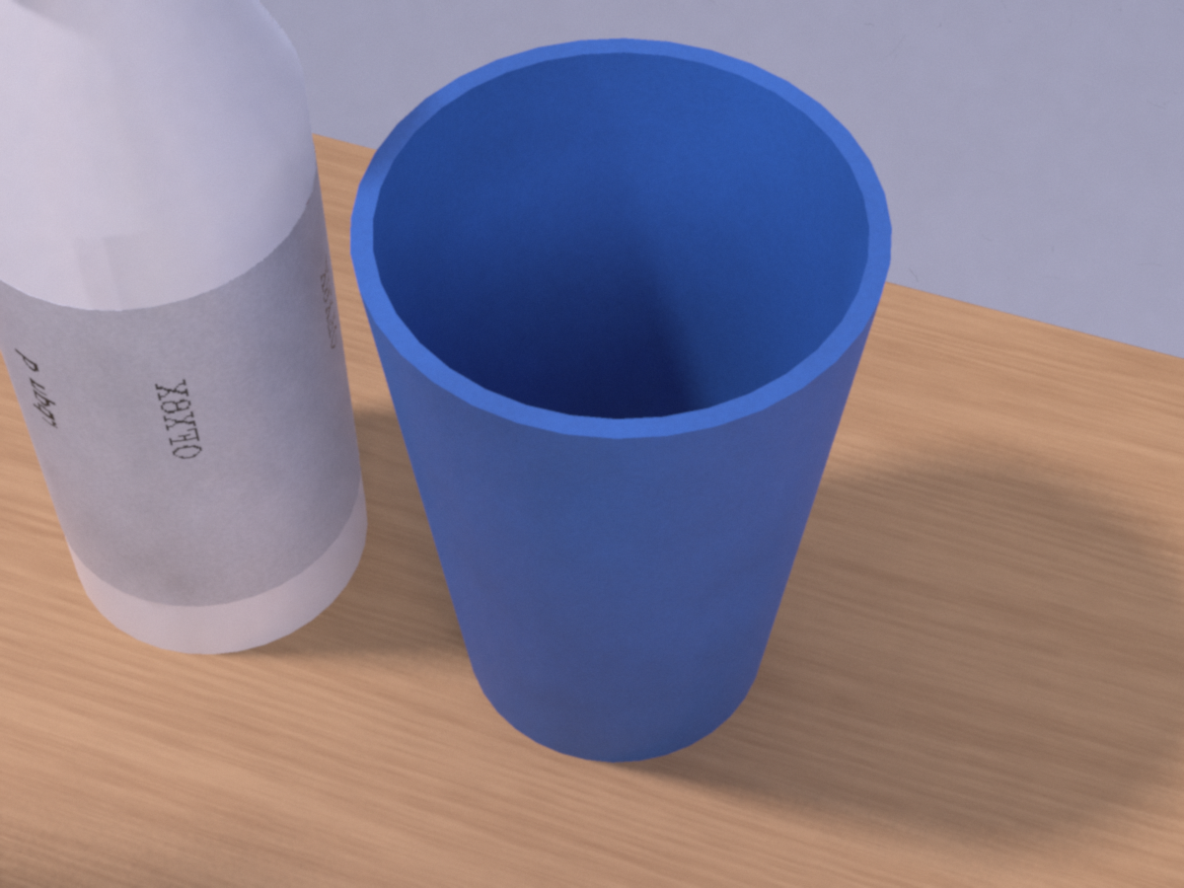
From the camera, how far is the cup at (619, 304) in millimetres?

346 millimetres

Between pixel (265, 452) and the cup at (619, 304), what's the distance in millimetres?

61 millimetres

distance camera pixel (265, 452)
Use millimetres.

333 millimetres

How far back from the lens is pixel (802, 82) in millimetres?

1390 millimetres

Range to pixel (903, 283) in millimetres?

1287 millimetres

Is pixel (806, 292) or pixel (1005, 555) the nearer one?

Pixel (806, 292)

